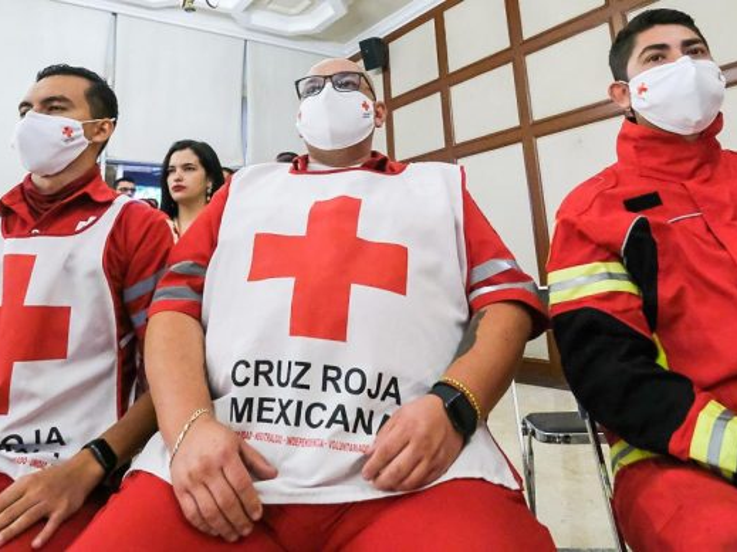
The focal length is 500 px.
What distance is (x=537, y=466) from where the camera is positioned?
6.46 feet

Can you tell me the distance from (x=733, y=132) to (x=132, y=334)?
3.06 metres

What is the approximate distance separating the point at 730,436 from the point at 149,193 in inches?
188

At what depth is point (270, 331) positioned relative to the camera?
0.75 m

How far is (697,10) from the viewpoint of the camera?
9.09 ft

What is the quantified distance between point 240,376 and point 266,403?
6 centimetres

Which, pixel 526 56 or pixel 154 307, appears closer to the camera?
pixel 154 307

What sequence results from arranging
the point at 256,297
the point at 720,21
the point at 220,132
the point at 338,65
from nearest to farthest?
the point at 256,297 → the point at 338,65 → the point at 720,21 → the point at 220,132

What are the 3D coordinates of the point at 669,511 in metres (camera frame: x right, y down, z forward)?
(0.40, 0.31, 0.65)

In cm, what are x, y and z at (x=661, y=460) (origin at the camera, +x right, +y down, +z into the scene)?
(43, 27, 73)

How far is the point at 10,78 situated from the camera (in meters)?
3.92

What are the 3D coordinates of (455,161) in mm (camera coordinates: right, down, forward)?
(721, -956, 4159)

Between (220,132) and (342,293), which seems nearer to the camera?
(342,293)

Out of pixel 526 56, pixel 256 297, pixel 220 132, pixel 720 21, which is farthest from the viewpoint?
pixel 220 132

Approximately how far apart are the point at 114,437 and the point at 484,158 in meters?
3.56

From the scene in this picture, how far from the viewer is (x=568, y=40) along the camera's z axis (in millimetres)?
3376

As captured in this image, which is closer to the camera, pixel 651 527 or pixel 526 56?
pixel 651 527

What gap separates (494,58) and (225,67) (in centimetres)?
251

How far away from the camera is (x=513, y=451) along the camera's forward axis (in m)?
2.08

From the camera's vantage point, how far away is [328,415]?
2.28 feet

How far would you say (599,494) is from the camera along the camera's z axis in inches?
67.5

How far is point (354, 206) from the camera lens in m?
0.86

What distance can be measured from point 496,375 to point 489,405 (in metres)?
0.05
